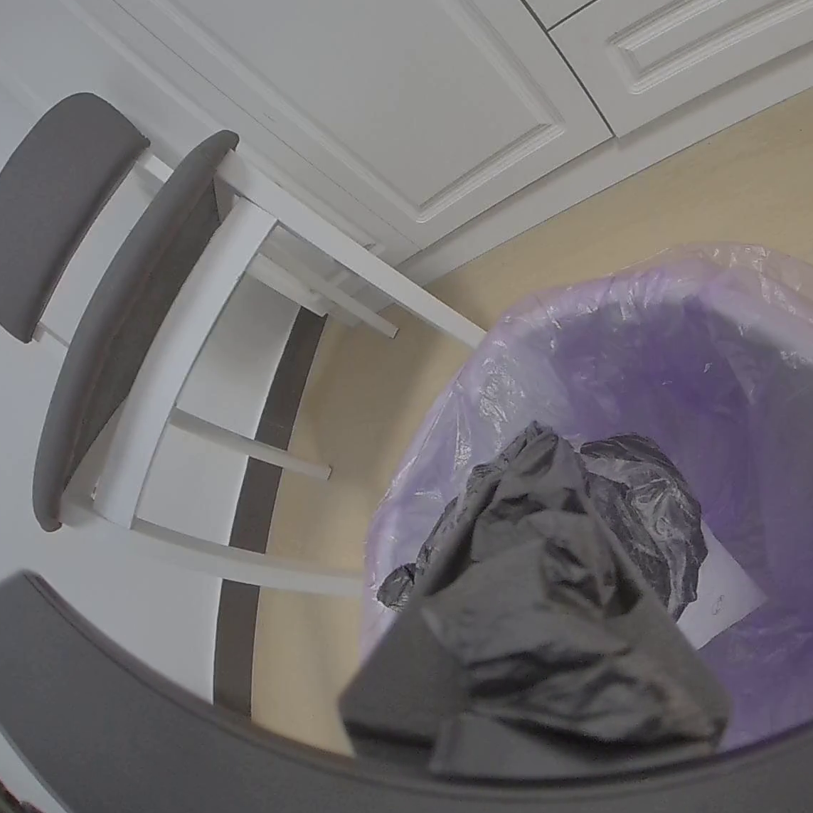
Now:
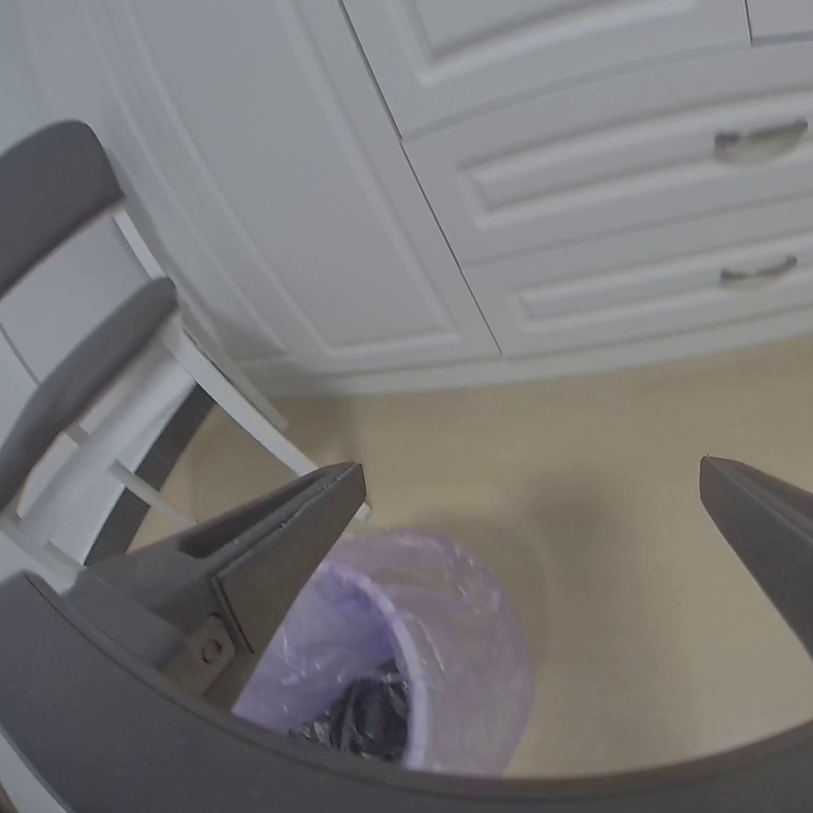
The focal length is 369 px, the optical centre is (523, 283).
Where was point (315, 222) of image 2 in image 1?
[369, 47]
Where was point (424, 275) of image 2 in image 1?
[509, 59]
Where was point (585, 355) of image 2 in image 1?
[703, 111]
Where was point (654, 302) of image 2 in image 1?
[761, 20]
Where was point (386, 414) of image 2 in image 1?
[501, 266]
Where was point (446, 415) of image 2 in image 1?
[569, 236]
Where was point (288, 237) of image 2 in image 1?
[341, 84]
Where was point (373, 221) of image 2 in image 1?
[436, 13]
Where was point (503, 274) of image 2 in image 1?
[597, 25]
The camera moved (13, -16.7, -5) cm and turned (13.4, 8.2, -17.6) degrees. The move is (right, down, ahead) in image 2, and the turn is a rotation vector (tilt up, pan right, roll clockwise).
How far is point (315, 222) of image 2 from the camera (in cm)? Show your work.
In image 1: (369, 47)
Lens distortion: too large to triangulate
Depth by eye ≈ 48.4 cm
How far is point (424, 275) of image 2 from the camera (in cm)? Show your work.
In image 1: (509, 59)
Lens distortion: too large to triangulate
Depth by eye ≈ 51.9 cm
